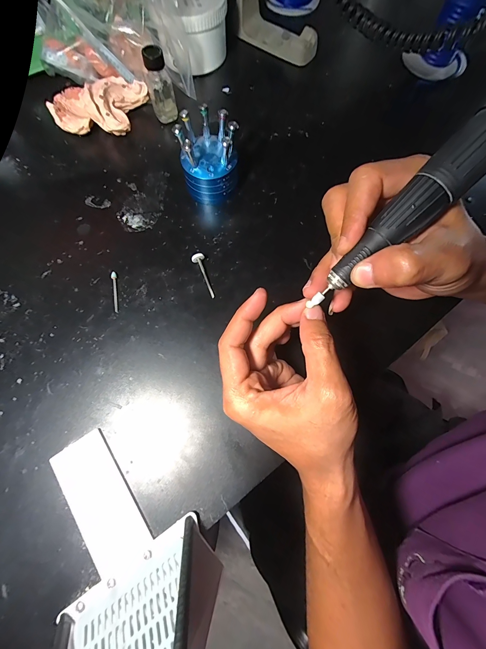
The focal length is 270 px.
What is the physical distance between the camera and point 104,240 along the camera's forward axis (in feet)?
0.96

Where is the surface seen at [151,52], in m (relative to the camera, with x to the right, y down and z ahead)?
(-0.097, -0.288, 0.287)

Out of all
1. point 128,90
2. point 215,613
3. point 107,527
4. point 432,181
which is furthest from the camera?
point 215,613

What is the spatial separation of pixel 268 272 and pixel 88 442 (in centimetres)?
22.8

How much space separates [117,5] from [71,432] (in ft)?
1.53

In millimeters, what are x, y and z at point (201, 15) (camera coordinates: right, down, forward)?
(-49, -361, 316)

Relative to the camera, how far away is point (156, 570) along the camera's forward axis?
0.20 m

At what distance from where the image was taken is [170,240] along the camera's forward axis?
0.965 ft

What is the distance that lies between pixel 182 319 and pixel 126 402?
9.1 cm

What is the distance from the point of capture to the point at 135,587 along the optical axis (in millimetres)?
192

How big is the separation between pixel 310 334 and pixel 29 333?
0.26 m

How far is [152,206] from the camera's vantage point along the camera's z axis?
30.6 cm

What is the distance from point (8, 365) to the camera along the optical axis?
0.25 m

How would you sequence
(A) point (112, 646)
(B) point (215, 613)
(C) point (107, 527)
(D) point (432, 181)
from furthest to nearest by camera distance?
1. (B) point (215, 613)
2. (C) point (107, 527)
3. (A) point (112, 646)
4. (D) point (432, 181)

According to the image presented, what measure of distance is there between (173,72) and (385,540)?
2.320ft

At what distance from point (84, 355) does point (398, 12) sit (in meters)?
0.73

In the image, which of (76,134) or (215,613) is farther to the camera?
(215,613)

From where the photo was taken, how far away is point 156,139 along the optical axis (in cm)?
33.6

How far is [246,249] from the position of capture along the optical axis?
0.956ft

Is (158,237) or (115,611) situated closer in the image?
(115,611)

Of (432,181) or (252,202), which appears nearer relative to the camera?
(432,181)

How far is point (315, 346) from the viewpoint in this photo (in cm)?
17.6

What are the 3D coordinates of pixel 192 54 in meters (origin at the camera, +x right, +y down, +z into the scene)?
(-0.064, -0.344, 0.345)
